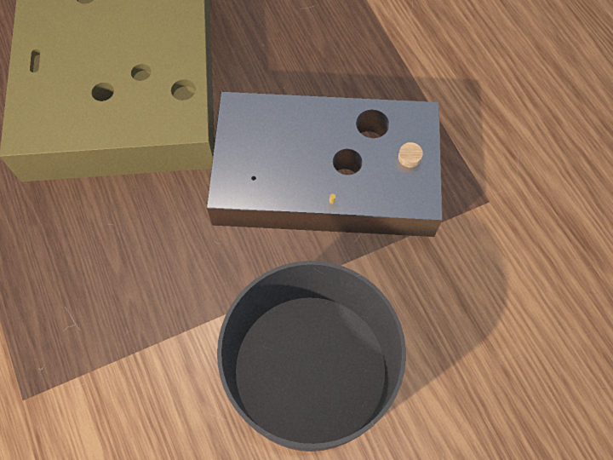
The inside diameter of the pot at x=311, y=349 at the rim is 0.13 m.
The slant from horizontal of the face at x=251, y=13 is 0°.
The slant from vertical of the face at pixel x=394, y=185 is 90°.
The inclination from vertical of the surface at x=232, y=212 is 2°.
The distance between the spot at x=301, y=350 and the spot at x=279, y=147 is 0.17 m.
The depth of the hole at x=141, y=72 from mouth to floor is 0.01 m.
